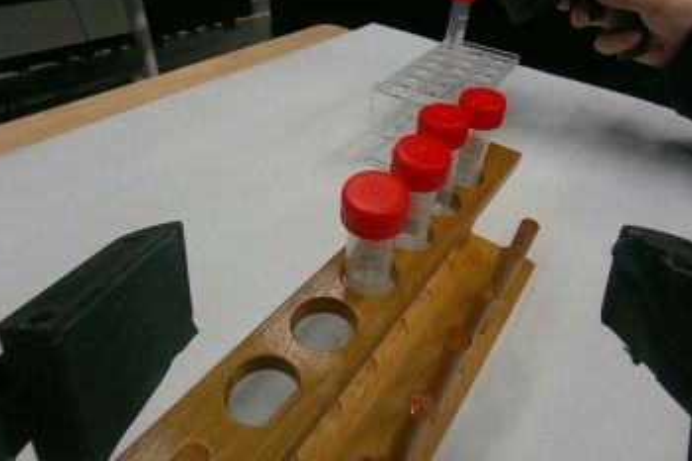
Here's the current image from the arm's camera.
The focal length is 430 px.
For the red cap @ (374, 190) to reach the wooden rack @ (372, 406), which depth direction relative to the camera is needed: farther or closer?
farther

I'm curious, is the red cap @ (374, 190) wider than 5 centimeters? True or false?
False

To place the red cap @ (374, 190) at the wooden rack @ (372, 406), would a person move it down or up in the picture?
down

